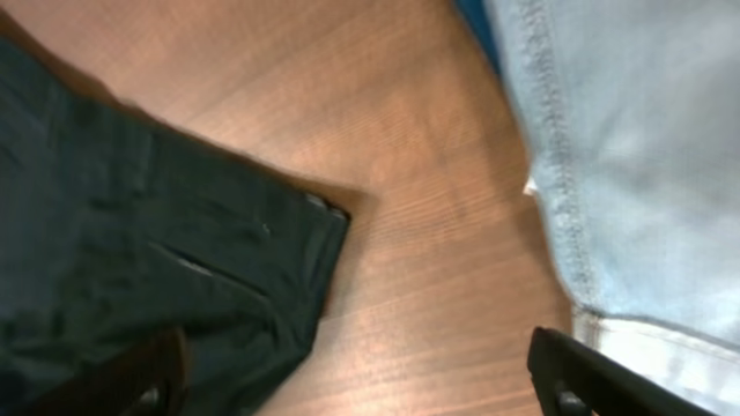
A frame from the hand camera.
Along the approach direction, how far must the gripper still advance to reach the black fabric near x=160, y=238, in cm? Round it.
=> 19 cm
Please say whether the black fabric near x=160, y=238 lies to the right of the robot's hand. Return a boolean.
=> False
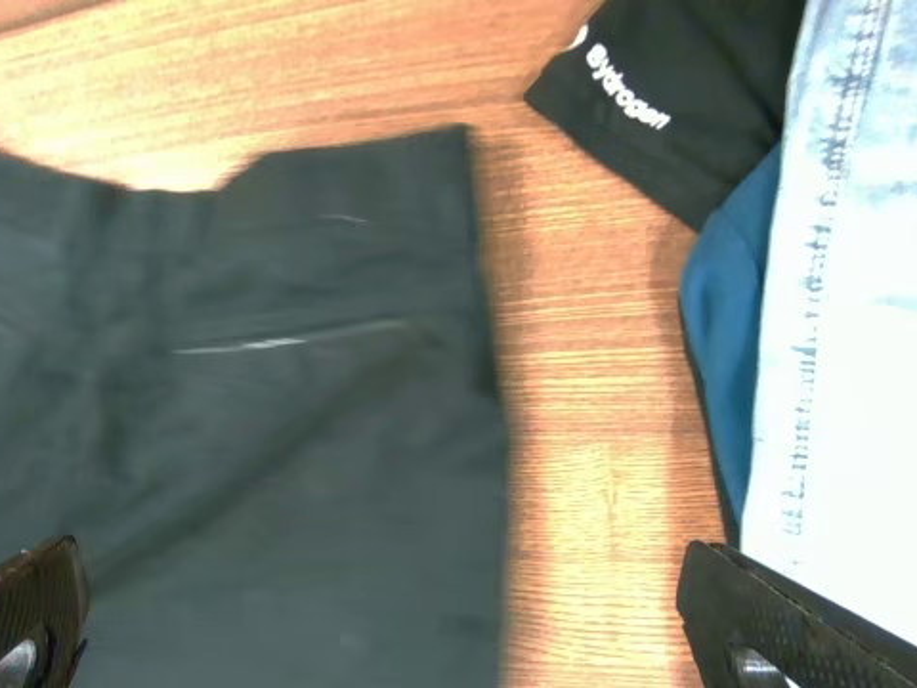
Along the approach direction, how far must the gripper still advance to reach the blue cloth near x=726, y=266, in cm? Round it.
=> 18 cm
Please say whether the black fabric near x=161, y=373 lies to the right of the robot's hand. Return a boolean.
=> False
